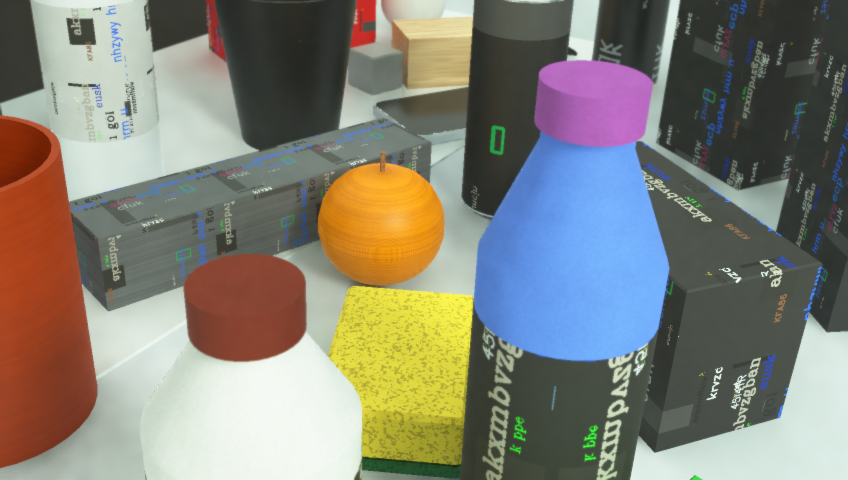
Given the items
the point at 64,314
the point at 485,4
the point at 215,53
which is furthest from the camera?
the point at 215,53

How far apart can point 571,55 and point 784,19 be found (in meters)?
0.28

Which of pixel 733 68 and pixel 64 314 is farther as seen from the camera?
pixel 733 68

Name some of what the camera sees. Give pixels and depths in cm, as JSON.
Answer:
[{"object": "cube", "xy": [375, 68], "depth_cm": 71.9}, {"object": "bottle", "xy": [568, 290], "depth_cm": 26.1}]

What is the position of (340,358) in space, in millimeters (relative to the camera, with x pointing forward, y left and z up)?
(395, 34, -48)

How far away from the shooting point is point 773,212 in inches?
23.24

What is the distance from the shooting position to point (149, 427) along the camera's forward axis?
0.827 feet

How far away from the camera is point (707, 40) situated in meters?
0.61

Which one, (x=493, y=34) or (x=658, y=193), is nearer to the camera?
(x=658, y=193)

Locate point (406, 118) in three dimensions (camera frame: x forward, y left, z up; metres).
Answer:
(0.671, 0.012, 0.083)

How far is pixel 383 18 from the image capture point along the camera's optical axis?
2.960 feet

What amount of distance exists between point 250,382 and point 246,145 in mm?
420

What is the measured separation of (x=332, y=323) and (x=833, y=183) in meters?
0.25

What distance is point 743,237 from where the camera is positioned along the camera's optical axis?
396mm

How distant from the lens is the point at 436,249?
0.49 meters

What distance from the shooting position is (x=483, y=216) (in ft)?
1.86

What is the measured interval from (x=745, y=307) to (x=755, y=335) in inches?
0.68

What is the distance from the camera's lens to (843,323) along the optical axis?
476 mm
